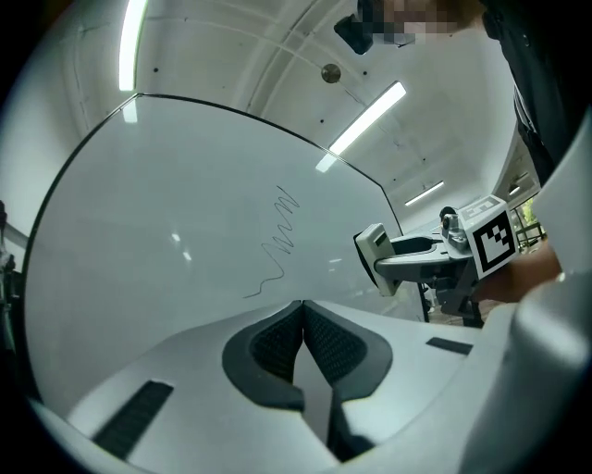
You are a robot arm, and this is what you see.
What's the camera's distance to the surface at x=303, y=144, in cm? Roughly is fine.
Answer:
46 cm
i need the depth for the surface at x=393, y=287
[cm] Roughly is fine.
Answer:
17 cm
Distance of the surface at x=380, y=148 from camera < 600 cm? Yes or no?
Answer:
yes
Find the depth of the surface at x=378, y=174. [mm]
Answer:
3177 mm
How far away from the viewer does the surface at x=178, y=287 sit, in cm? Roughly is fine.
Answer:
13 cm
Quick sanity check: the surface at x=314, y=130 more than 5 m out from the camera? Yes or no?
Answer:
no
